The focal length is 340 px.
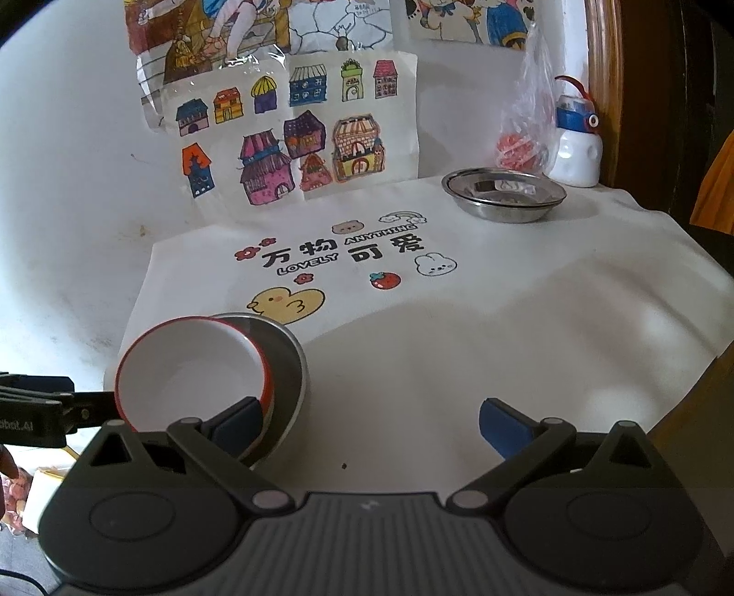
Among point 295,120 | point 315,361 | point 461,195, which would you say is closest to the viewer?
point 315,361

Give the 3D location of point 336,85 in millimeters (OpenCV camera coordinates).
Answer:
(-52, -341, 406)

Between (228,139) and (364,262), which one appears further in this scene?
(228,139)

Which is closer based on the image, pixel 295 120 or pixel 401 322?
pixel 401 322

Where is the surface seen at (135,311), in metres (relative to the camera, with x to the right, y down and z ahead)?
(-0.276, -0.010, 0.326)

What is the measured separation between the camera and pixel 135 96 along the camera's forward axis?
0.310 metres

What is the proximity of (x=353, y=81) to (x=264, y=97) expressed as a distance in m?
0.130

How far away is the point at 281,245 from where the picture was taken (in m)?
0.390

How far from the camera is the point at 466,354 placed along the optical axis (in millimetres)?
237

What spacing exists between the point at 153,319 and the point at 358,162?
369 millimetres

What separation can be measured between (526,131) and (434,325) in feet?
1.371

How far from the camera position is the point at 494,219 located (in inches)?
15.17

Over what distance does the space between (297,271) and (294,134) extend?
23.7cm

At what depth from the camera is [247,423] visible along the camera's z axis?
0.107 m

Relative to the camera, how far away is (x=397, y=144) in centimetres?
49.0

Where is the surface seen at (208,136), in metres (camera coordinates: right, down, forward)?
(-0.234, -0.262, 0.393)

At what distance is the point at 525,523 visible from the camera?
45 millimetres

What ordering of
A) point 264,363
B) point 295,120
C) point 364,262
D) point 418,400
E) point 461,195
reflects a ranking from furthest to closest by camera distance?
point 295,120, point 461,195, point 364,262, point 418,400, point 264,363

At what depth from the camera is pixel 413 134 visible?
48.6 centimetres

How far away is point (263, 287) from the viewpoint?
0.329 meters

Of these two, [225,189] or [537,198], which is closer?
[537,198]

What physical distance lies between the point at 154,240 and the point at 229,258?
7.73 inches

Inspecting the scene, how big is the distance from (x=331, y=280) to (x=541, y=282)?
20.2 cm
